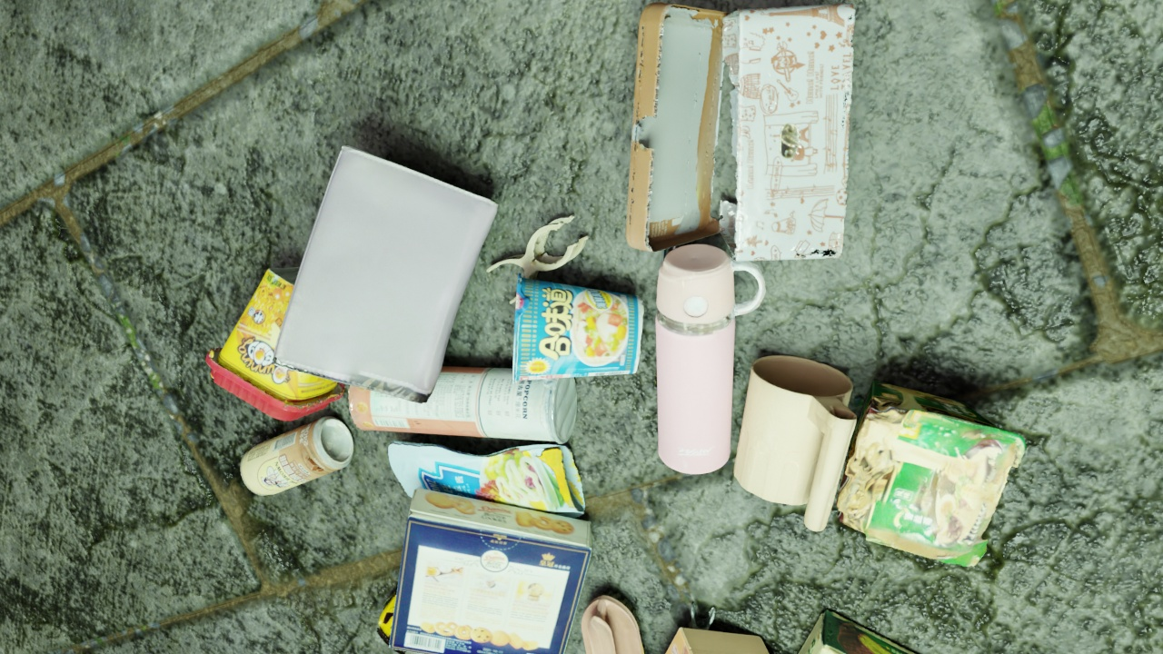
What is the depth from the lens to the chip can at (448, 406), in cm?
81.0
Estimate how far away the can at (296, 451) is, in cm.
90.0
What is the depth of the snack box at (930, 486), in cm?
67.5
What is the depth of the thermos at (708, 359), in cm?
70.5
